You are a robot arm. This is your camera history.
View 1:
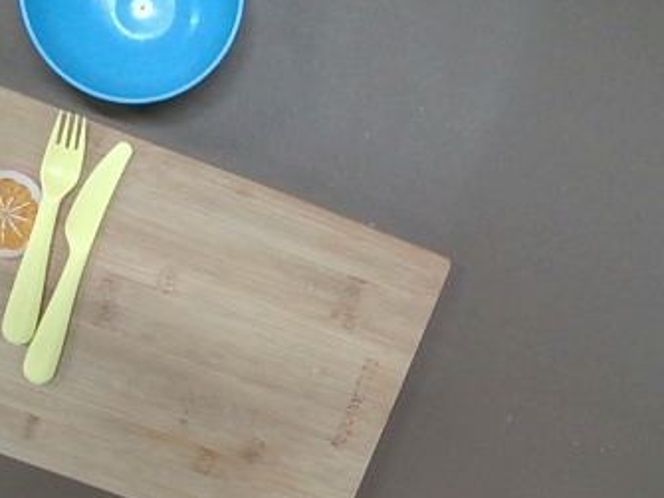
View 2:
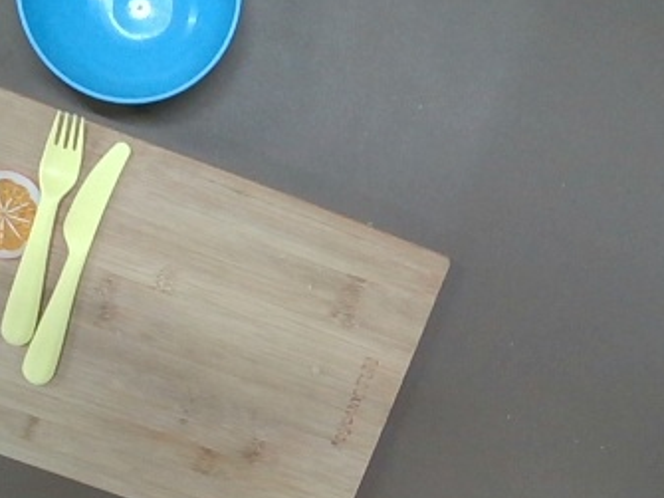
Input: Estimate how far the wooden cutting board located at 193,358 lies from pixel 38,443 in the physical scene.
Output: ~0.126 meters
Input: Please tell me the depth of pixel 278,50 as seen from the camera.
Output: ~0.523 meters
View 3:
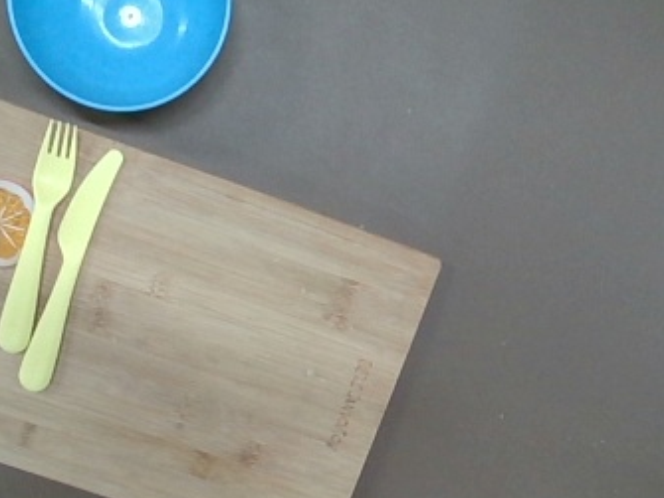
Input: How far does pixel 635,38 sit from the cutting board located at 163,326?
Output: ~0.386 meters
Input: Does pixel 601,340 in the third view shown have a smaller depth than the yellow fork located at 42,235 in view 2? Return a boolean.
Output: False
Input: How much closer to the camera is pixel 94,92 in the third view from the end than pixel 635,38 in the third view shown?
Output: 0.098 meters
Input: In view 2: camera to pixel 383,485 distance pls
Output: ~0.564 meters
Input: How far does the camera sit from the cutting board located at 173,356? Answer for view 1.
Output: ~0.521 meters
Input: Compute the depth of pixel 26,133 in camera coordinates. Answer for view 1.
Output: ~0.494 meters
